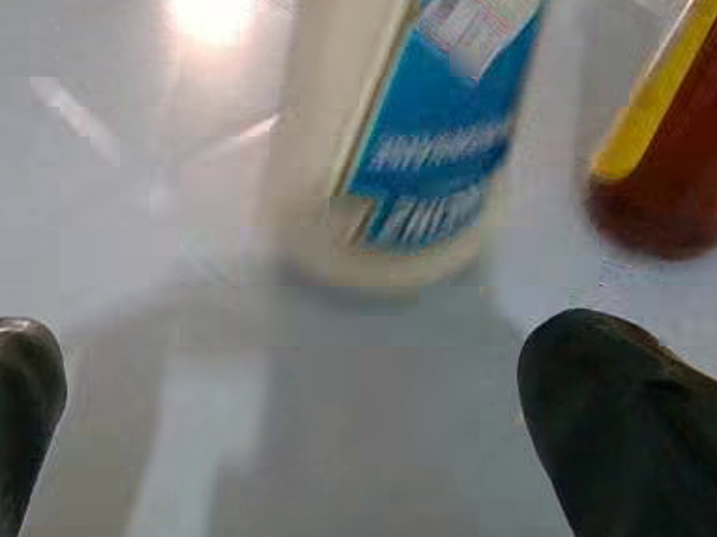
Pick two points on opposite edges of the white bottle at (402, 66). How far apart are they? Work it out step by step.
Real size ≈ 4.5 cm
Edge pixels: (292, 48), (521, 86)
Size in pixels = √((521 - 292)² + (86 - 48)²) = 232 px
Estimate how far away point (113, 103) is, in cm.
24.7
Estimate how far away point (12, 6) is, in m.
0.304
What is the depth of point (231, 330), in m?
0.173
